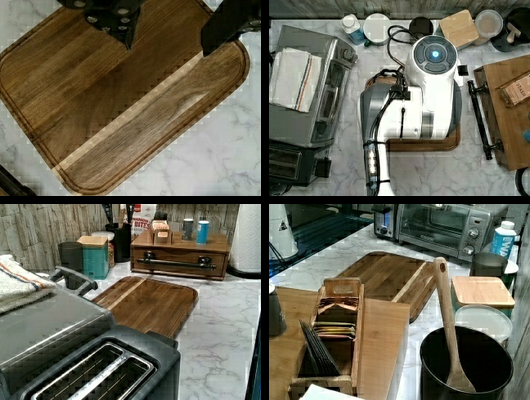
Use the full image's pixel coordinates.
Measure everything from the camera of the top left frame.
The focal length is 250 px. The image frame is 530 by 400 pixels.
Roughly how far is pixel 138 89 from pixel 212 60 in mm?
141

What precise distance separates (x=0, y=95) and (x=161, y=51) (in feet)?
0.972

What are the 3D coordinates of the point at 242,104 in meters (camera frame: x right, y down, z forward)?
(0.193, 0.010, 0.446)

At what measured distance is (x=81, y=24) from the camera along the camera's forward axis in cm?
46.0

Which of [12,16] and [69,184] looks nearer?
[69,184]

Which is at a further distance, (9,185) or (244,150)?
(244,150)

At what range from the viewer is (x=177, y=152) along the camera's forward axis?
43.3 centimetres

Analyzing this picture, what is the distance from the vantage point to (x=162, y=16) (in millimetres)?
464

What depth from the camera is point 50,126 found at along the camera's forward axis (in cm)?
42.9

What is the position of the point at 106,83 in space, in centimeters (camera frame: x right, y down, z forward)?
(-4.3, -2.5, 44.2)

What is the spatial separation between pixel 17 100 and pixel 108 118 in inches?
6.41

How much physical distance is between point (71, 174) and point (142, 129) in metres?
0.140

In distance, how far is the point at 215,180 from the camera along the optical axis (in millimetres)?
425

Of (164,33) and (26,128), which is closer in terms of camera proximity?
(26,128)

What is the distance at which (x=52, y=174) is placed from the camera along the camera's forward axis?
0.429 metres

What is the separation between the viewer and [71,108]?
17.10 inches

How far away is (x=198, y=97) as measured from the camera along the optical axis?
442 mm

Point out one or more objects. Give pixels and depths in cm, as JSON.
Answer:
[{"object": "cutting board", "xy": [105, 106], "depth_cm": 43.5}]
